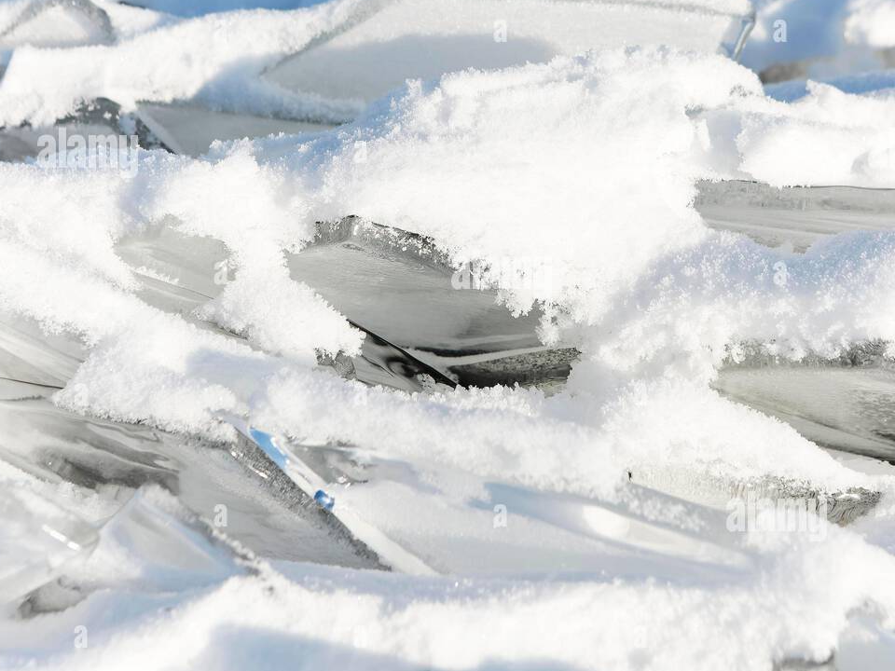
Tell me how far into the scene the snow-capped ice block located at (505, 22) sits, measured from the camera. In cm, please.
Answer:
139.6 cm.
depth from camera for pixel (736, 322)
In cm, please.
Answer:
107.0 cm.
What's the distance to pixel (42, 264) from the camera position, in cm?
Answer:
111.7 cm.
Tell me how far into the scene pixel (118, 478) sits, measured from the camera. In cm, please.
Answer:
109.3 cm.
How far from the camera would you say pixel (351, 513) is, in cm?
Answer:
104.5 cm.
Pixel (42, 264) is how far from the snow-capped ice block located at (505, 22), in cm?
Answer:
59.9 cm.
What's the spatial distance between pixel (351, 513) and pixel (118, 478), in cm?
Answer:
22.8 cm.
